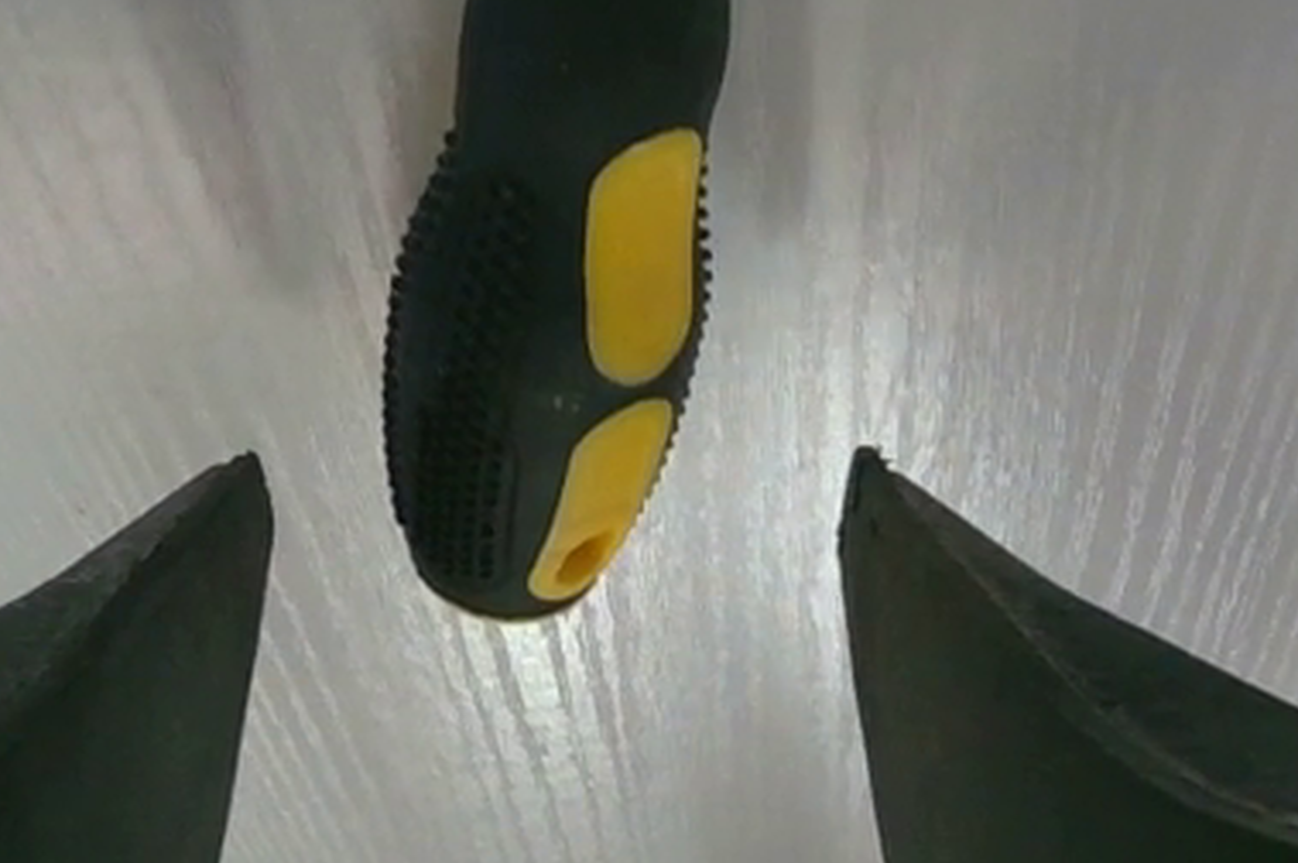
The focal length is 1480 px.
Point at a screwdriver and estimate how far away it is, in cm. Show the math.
Pixel: (549, 272)
Opposite edges: (465, 32), (721, 81)
Size in pixels = √((721 - 465)² + (81 - 32)²) = 261 px
True size ≈ 2.1 cm
Distance from the camera = focal length × true size / size in pixels = 1480 × 2.1 / 261 = 11.9 cm
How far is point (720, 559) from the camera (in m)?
0.191
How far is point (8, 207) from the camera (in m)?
0.150
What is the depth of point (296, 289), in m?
0.158
